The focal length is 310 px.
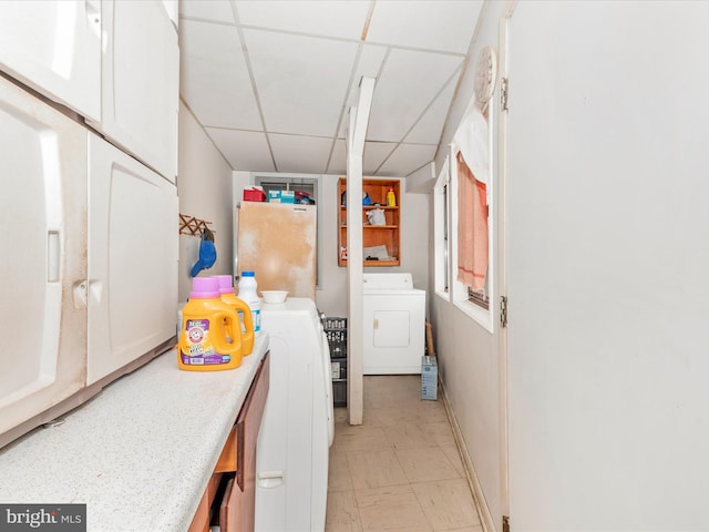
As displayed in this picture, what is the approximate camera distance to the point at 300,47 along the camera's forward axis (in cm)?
186

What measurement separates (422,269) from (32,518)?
398 centimetres

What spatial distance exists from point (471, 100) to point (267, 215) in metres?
1.78

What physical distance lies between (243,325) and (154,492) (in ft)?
2.15

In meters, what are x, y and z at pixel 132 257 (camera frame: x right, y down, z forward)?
(-0.58, -0.02, 0.80)

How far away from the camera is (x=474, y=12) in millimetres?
1697

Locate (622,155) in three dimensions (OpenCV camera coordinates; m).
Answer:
(0.58, -0.24, 0.67)

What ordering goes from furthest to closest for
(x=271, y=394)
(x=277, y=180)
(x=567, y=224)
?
(x=277, y=180) → (x=271, y=394) → (x=567, y=224)

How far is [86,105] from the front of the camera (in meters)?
0.62

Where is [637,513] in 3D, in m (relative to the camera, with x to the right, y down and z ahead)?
(0.58, 0.50, 0.63)

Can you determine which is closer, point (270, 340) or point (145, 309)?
point (145, 309)

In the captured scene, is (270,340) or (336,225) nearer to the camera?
(270,340)

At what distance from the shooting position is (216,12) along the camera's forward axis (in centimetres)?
163

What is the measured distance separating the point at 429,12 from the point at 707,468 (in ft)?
6.82

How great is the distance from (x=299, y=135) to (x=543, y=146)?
7.54 ft

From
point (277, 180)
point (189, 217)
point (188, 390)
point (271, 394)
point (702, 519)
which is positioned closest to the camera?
point (702, 519)

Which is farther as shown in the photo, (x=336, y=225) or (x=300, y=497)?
(x=336, y=225)

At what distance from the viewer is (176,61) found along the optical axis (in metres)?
1.10

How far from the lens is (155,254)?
933 millimetres

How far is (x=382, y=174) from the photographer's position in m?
3.93

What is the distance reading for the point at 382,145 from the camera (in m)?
3.12

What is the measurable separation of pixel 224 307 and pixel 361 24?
1749 millimetres

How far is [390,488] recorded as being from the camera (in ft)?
5.78
